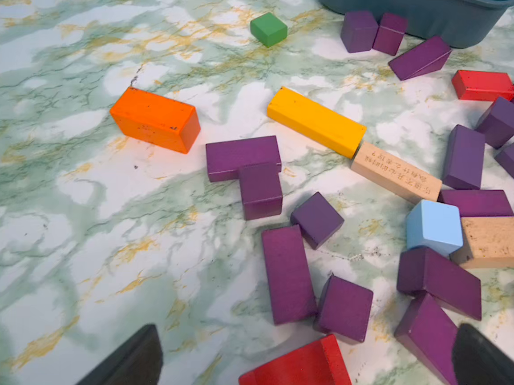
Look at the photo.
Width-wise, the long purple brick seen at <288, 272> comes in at 29 mm.
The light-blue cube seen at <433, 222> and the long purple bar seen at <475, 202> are 60 mm apart.
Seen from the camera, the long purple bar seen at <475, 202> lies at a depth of 254 mm.
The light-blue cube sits 221 mm from the camera.
